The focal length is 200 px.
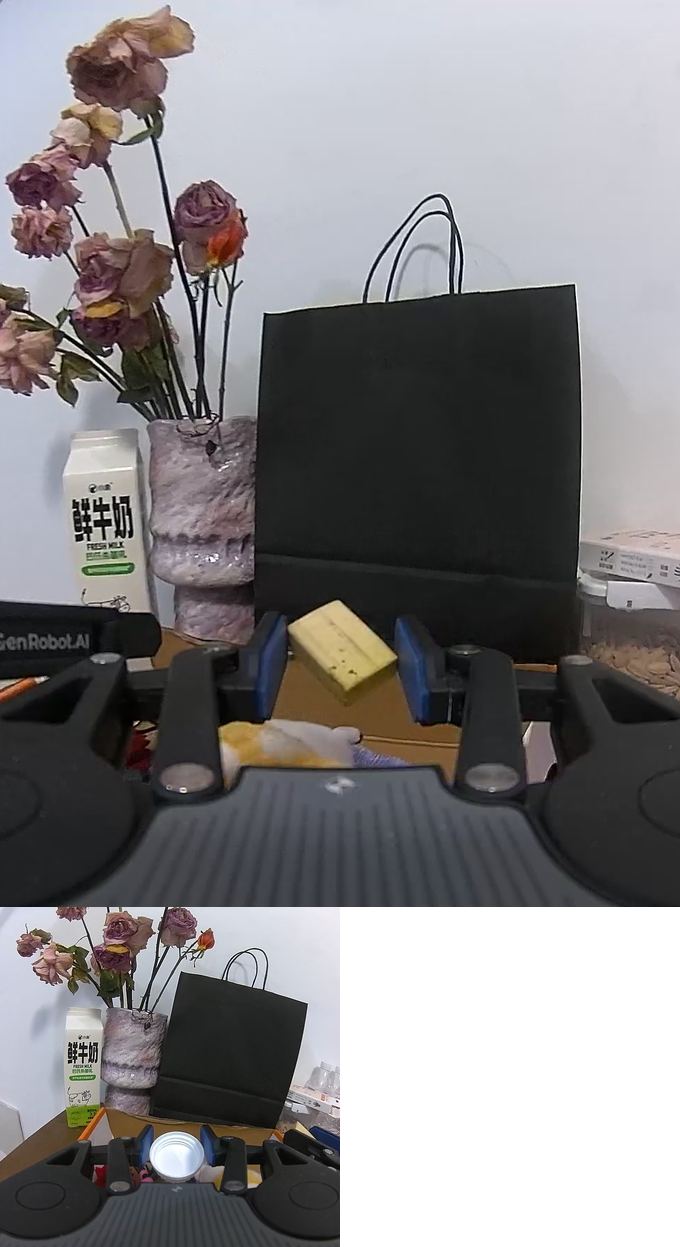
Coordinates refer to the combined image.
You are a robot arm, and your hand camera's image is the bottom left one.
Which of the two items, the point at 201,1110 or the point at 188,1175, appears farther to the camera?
the point at 201,1110

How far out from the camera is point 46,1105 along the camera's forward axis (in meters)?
0.561

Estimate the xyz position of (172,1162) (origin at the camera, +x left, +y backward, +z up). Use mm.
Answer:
(-1, -118, -55)

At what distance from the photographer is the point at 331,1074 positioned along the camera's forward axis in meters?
0.404

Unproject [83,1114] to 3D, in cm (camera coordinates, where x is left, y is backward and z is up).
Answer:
(17.3, -35.9, -7.3)

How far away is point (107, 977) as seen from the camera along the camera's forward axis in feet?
1.058

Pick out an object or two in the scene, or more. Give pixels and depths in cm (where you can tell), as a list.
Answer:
- wooden counter [40,1142]: 28.3 cm
- open cardboard box [189,1129]
- matte black paper bag [231,1053]: 33.6 cm
- white ribbed plastic cup [176,1157]: 12.0 cm

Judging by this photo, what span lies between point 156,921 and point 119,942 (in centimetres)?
26.1

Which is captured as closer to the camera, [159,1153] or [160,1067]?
[159,1153]

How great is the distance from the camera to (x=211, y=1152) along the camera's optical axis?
0.102 meters

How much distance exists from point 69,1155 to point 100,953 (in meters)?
0.274

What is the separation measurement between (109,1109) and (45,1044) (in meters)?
0.371

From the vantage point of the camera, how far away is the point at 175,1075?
1.184 ft

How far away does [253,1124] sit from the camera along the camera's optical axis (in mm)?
354

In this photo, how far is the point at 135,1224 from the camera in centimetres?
4.1

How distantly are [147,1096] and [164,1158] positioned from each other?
28.4 cm

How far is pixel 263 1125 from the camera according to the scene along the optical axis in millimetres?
351

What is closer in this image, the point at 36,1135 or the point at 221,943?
the point at 36,1135
